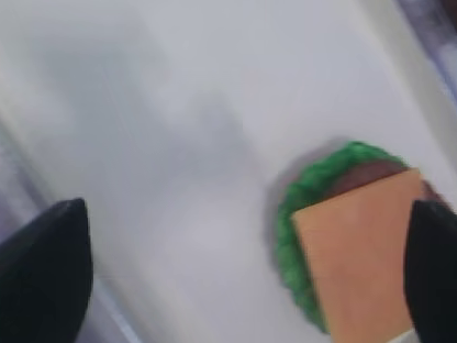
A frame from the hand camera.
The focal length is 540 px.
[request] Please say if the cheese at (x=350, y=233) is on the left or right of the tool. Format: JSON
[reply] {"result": "right"}
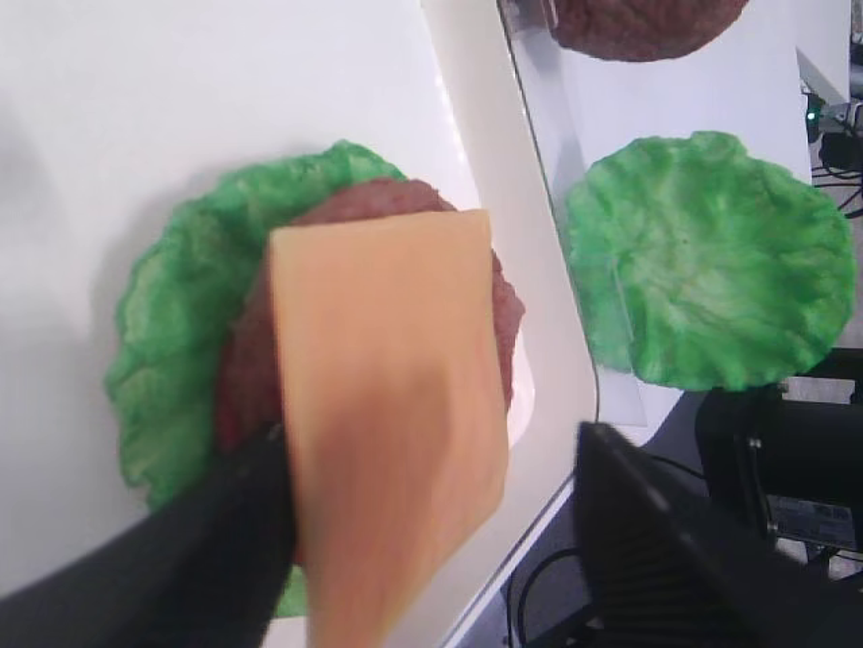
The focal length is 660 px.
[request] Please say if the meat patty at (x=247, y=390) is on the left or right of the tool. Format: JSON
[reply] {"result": "left"}
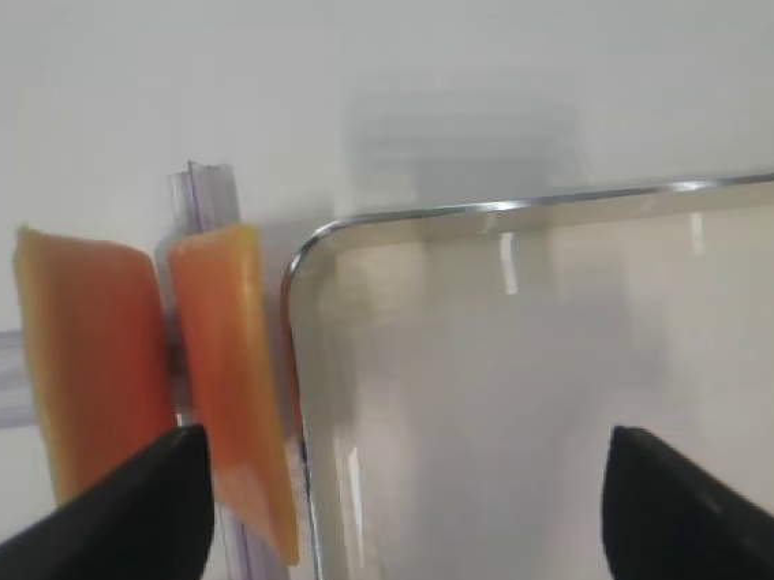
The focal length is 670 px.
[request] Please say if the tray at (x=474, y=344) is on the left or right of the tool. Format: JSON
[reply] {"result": "right"}
